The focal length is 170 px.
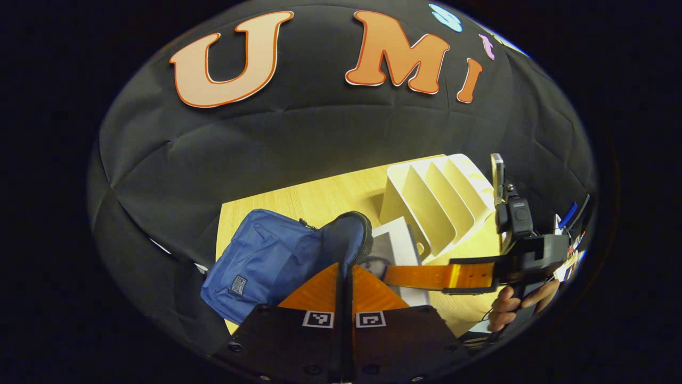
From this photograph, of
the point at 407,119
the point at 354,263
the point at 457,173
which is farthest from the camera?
the point at 407,119

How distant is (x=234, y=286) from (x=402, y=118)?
733mm

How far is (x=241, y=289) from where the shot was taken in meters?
0.26

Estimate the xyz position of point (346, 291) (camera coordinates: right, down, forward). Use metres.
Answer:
(0.005, 0.073, 0.098)

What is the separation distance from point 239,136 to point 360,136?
1.253ft

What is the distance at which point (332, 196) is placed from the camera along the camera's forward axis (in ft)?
2.00

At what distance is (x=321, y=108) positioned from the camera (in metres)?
0.41

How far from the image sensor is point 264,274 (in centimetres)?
29.9

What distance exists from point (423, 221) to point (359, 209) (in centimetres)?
21.7

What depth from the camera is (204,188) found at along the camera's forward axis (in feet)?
1.52

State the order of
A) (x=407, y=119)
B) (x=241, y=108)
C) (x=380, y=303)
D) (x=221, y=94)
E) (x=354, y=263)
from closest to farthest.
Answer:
(x=380, y=303) < (x=354, y=263) < (x=221, y=94) < (x=241, y=108) < (x=407, y=119)

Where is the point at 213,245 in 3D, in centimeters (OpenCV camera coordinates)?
(-54.4, 24.0, 56.4)

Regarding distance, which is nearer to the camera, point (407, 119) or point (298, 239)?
point (298, 239)

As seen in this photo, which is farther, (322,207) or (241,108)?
(322,207)

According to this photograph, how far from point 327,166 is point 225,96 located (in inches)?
17.23

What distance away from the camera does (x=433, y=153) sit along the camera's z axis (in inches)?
29.49

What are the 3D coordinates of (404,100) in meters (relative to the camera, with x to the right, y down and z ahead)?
(0.216, -0.357, 0.444)

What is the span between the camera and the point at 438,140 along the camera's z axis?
2.212 feet

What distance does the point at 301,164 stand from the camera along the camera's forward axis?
0.57 metres

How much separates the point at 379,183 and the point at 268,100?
51.0cm

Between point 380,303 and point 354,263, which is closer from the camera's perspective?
point 380,303

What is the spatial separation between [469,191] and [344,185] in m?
0.45

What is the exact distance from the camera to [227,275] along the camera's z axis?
272 millimetres
